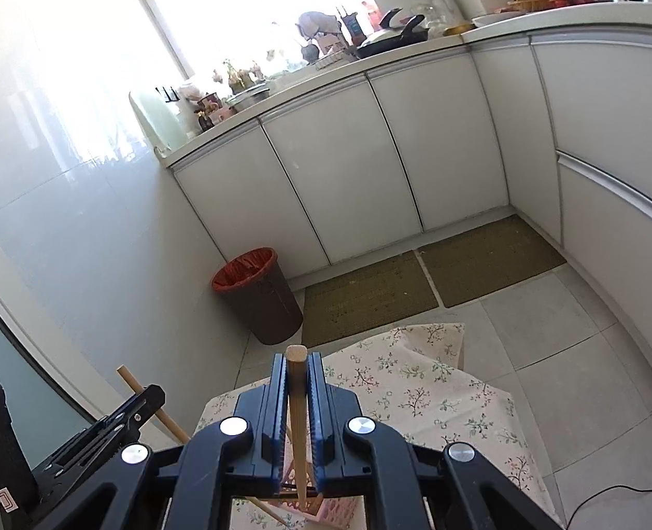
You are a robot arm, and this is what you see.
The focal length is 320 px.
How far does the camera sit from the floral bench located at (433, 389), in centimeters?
48.3

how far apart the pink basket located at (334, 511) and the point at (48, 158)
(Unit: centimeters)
94.8

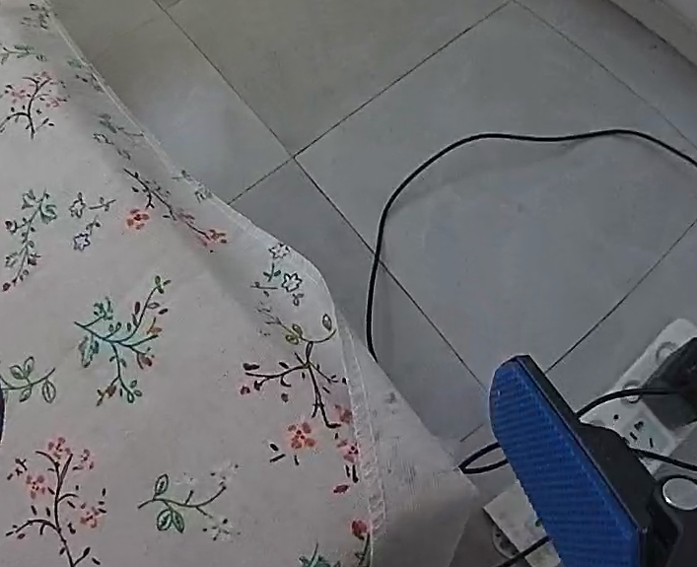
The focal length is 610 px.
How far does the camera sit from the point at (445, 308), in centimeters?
49.4

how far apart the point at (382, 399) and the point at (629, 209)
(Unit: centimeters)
37.0

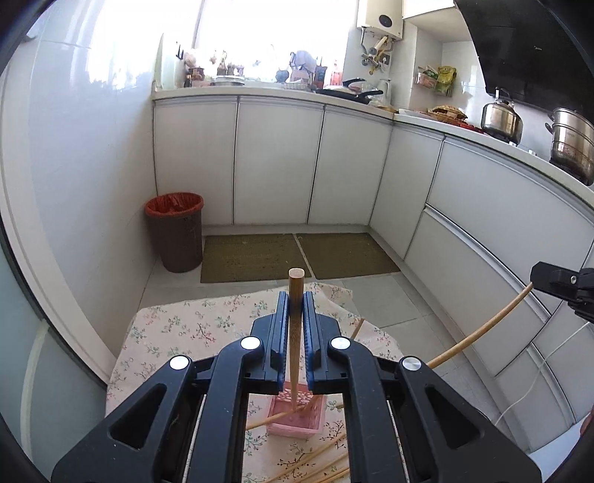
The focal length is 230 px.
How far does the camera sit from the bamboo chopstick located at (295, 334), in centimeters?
13.0

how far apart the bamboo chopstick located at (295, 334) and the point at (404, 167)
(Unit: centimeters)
112.7

